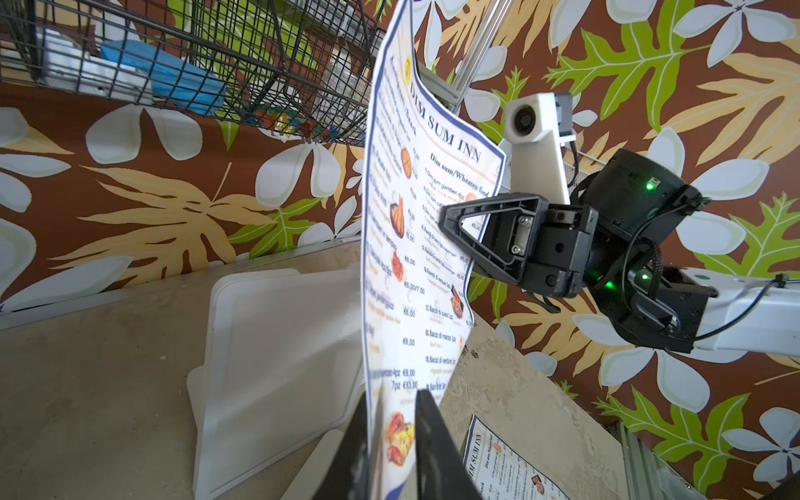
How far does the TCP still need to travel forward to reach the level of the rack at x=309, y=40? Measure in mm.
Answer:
about 382 millimetres
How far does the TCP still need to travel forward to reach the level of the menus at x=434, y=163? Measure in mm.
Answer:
about 118 millimetres
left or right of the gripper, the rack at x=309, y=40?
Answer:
left
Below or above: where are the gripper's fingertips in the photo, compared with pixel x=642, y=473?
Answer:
above
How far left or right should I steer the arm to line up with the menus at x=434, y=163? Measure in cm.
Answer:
right 2.3 centimetres
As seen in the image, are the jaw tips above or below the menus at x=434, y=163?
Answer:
below
